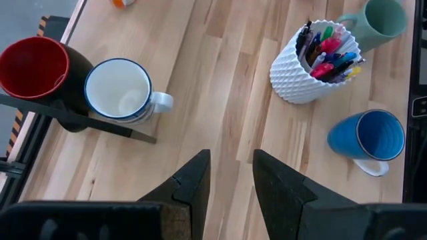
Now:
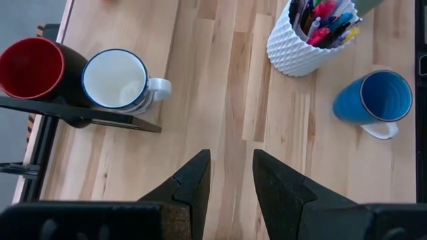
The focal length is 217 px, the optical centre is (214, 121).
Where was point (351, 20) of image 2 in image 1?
[355, 59]
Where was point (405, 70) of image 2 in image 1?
[398, 110]
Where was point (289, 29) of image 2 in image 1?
[295, 59]
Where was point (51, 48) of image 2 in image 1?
[58, 50]
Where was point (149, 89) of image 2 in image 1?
[151, 102]
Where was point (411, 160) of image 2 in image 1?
[398, 198]
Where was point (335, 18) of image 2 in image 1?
[340, 55]
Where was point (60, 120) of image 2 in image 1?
[53, 119]
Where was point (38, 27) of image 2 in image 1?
[42, 17]
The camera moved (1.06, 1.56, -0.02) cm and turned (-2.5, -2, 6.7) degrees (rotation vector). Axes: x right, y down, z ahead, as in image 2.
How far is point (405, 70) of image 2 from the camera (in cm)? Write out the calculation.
Match in image 1: (398, 110)
Lens distortion: small
Without the rotation = (398, 110) rotated by (2.5, 2, -6.7) degrees = (409, 77)
Parallax in y = 77 - 70 = 7 px, too small to triangulate
Estimated depth: about 46.9 cm
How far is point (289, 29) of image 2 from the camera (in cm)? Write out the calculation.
Match in image 1: (295, 59)
Lens distortion: small
Without the rotation = (295, 59) rotated by (2.5, 2, -6.7) degrees = (296, 38)
Parallax in y = 38 - 29 = 9 px, too small to triangulate
Estimated depth: about 33.9 cm
